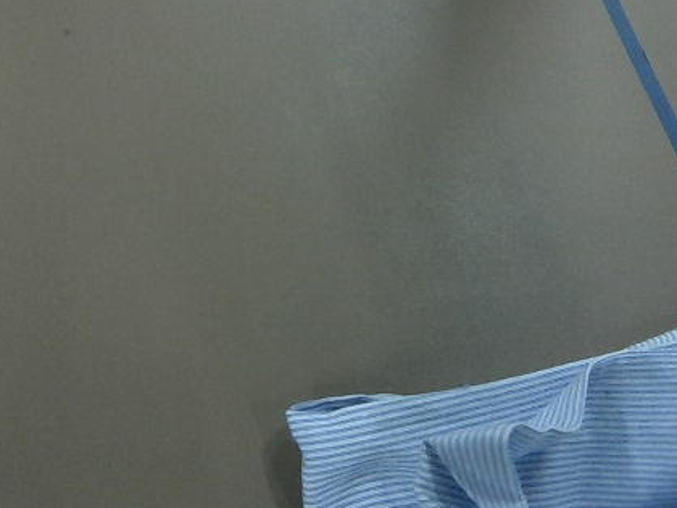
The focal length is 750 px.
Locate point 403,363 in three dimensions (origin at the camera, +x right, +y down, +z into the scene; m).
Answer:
(0.026, 0.043, 0.297)

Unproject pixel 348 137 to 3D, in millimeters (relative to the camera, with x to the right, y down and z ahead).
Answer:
(5, -52, 334)

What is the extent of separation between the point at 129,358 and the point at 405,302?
109mm

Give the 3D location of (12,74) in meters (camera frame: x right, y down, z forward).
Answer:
(-0.140, -0.077, 0.320)

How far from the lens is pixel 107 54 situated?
0.332 meters

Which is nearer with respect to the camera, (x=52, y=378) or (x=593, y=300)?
(x=52, y=378)

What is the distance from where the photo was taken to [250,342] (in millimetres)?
291

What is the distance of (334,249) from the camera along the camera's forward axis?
0.311 meters

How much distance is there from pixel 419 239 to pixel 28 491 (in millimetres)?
175

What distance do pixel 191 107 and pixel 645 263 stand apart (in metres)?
0.213

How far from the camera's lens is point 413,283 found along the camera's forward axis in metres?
0.311

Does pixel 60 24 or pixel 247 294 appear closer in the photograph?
pixel 247 294

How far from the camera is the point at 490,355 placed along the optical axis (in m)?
0.303

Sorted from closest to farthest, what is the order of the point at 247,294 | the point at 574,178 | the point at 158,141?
the point at 247,294 → the point at 158,141 → the point at 574,178

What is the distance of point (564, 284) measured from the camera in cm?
32.1

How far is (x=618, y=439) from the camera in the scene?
0.281 metres

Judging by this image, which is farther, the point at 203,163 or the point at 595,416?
the point at 203,163

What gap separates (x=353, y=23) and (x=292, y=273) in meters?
0.135

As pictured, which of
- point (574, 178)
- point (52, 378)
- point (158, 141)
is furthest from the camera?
point (574, 178)

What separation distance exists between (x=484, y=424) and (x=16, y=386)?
0.171m

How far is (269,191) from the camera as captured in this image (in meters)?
0.317

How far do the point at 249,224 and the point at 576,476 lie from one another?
0.519 feet

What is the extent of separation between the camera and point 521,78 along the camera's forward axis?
14.30 inches
